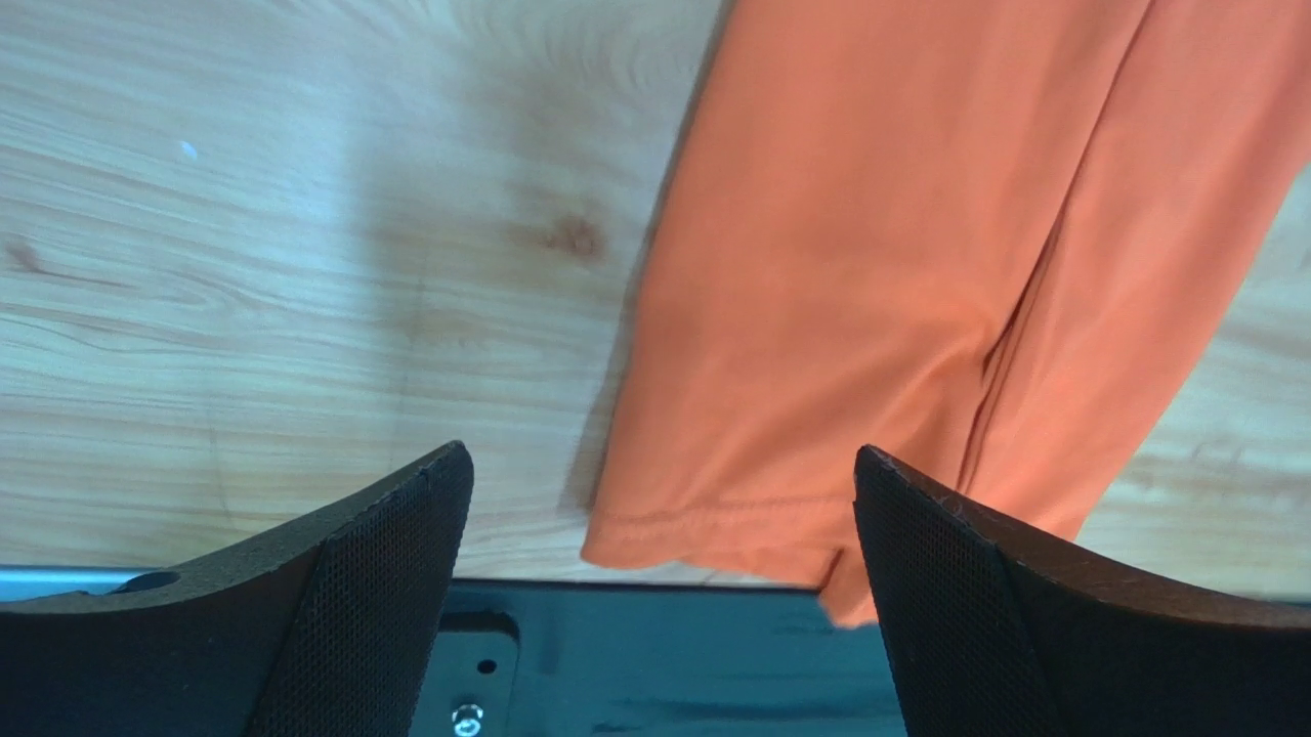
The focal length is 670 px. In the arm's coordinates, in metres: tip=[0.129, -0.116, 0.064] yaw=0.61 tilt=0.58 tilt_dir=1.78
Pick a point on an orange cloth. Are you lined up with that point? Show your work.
Orange cloth: pixel (985, 175)
Going straight down, the gripper lands at: (614, 370)
Offset right in the picture ≈ 0.120 m
Offset up in the picture ≈ 0.058 m
Picture right, in the arm's axes = (cos(yaw), sin(yaw)) = (cos(0.61), sin(0.61)) = (0.820, 0.573)
Picture up, in the arm's axes = (-sin(yaw), cos(yaw)) = (-0.573, 0.820)
Move = offset right × picture right + offset up × picture up = 0.120 × (0.820, 0.573) + 0.058 × (-0.573, 0.820) = (0.065, 0.116) m
Target = tip + move = (0.129, -0.116) + (0.065, 0.116) = (0.194, 0.000) m
Length of the move = √(0.065² + 0.116²) = 0.133 m
Lined up (within 0.02 m)? 0.133 ≥ 0.02, so no
